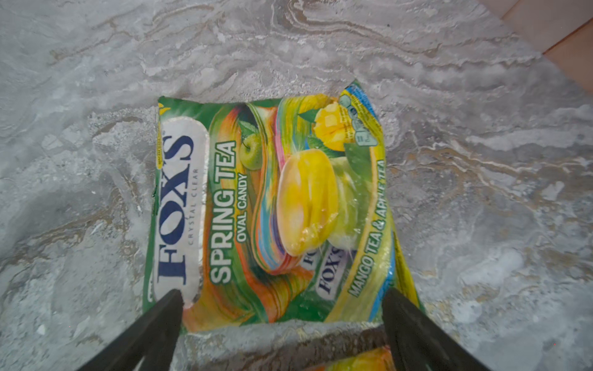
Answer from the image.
I need the actual distance from the green tea packet at (266, 209) to pixel (186, 296), not the on-screen one. A rough figure will do. Answer: Approximately 5 centimetres
Estimate the camera's range to the green tea packet at (266, 209). A rough figure will do. Answer: Approximately 11 centimetres
Give me the depth of pixel (326, 338). A rough figure will do. Answer: Approximately 12 centimetres
Please compute the straight-line distance between pixel (177, 83) and pixel (99, 261). A rough figure will do. Answer: Approximately 13 centimetres
Looking at this photo, is pixel (225, 201) or pixel (177, 83) farther from where the picture was taken? Answer: Pixel (177, 83)
